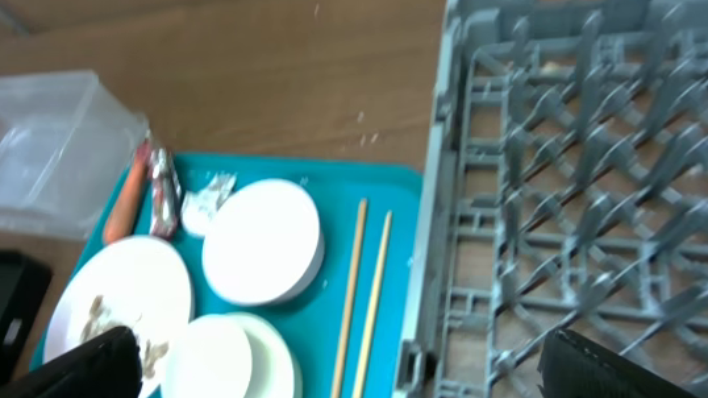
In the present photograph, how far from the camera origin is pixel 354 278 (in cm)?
39.7

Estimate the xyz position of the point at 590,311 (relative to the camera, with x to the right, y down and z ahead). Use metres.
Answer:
(0.174, 0.083, 0.318)

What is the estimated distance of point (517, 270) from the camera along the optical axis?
0.354 metres

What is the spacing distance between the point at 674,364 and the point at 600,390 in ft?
0.966

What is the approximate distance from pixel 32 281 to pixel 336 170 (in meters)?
0.397

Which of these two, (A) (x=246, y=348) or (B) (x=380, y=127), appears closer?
(A) (x=246, y=348)

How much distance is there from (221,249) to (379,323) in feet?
0.534

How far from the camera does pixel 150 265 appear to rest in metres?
0.468

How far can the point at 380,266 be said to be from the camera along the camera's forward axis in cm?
39.5

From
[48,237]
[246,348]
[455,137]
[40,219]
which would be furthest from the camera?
[48,237]

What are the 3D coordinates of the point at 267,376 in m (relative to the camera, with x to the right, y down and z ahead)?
(-0.067, 0.136, 0.327)

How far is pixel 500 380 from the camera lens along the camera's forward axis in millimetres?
324

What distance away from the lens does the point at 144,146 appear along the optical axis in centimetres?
50.2

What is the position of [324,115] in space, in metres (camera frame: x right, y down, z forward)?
(-0.036, -0.099, 0.505)

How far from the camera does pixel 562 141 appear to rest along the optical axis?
385 millimetres

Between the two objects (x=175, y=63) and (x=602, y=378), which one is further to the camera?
(x=175, y=63)

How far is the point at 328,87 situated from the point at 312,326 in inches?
11.27

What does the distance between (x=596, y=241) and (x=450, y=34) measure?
20.5 centimetres

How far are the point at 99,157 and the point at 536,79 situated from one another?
0.511 metres

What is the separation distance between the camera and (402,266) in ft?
1.285

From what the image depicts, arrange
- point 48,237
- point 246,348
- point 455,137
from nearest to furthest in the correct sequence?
point 246,348
point 455,137
point 48,237

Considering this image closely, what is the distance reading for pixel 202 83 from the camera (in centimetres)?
60.4

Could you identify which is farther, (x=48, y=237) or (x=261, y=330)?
(x=48, y=237)
